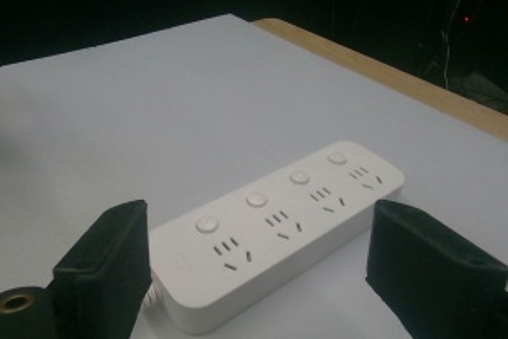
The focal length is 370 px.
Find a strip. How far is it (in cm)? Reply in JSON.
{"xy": [284, 227], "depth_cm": 24.4}
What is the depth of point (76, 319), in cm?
6.9
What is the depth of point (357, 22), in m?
1.982
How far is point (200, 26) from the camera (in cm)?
61.3
